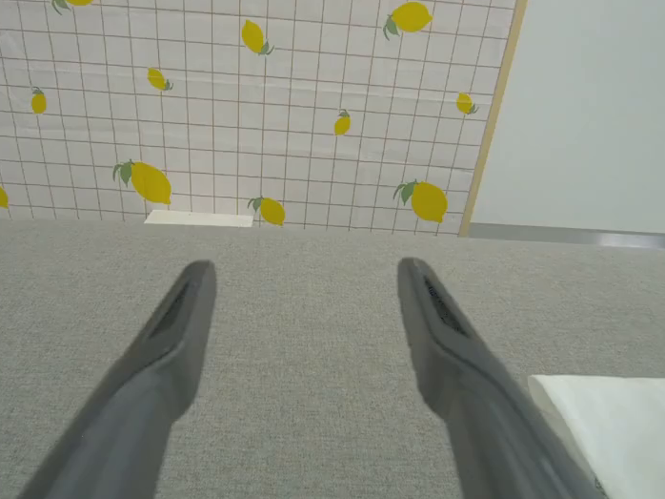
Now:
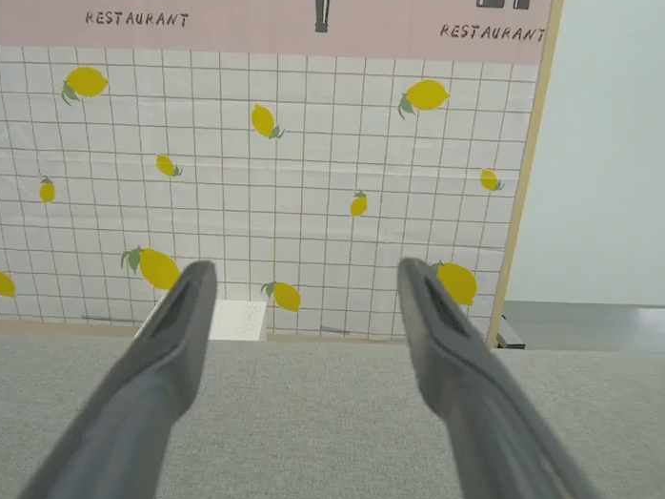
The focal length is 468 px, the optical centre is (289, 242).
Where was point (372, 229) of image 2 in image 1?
[354, 148]
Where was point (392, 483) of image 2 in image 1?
[373, 314]
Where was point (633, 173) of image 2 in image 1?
[596, 104]
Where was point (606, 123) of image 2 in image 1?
[576, 54]
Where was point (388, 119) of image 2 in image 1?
[373, 40]
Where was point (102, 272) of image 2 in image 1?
[94, 184]
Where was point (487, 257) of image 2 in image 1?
[458, 177]
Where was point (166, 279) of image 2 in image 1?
[157, 194]
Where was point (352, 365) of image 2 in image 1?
[340, 243]
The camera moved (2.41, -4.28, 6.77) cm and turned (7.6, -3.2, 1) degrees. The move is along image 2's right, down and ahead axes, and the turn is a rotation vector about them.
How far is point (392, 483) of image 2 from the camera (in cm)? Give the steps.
Match in image 1: (373, 314)
Lens distortion: small
Without the rotation = (373, 314) rotated by (-7.6, 3.2, -1) degrees = (405, 379)
Parallax in y = 379 - 483 = -104 px
Pixels from centre = 379 - 242 = 137 px
Depth = (focal length × move down - pixels from centre × move ahead) / parallax = (468 × (-4.28) - 137 × 6.77) / (-104) = (-2003.04 - 927.49) / (-104) = -2930.53 / (-104) = 28.2 cm
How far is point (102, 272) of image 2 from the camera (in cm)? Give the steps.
Match in image 1: (94, 184)
Lens distortion: small
Without the rotation = (94, 184) rotated by (-7.6, 3.2, -1) degrees = (125, 250)
Parallax in x = 125 - 102 = 23 px
Pixels from centre = 125 - 289 = -164 px
Depth = (focal length × move right - pixels from centre × move ahead) / parallax = (468 × 2.41 - (-164) × 6.77) / 23 = (1127.88 - (-1110.28)) / 23 = 2238.16 / 23 = 97.3 cm
